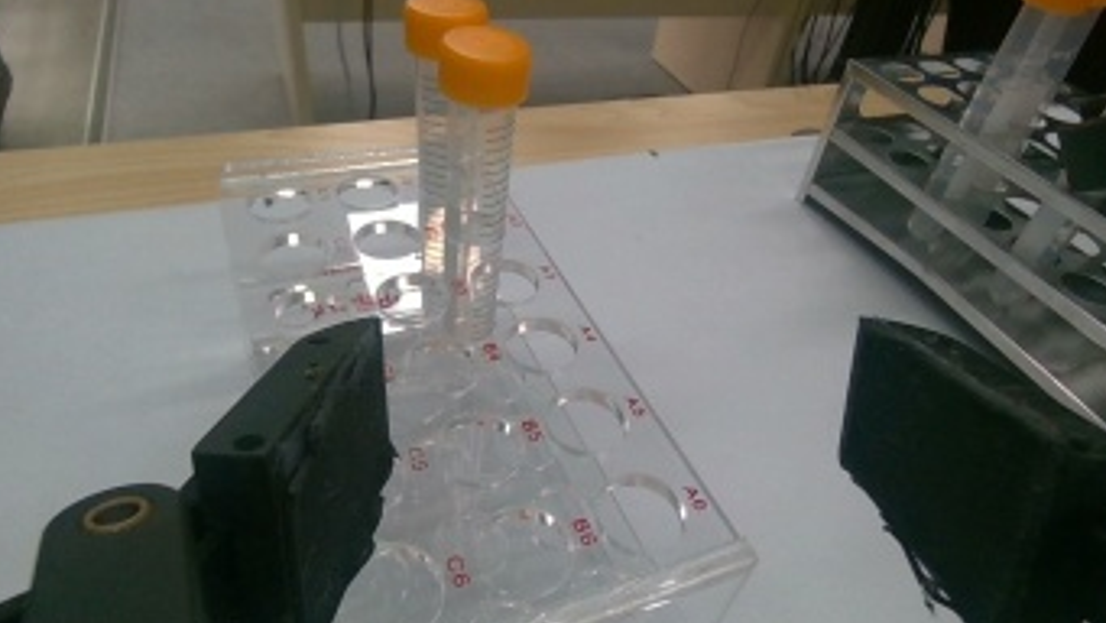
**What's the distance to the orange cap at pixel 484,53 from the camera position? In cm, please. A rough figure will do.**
15cm.

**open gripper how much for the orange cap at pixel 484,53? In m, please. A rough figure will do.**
0.02m.

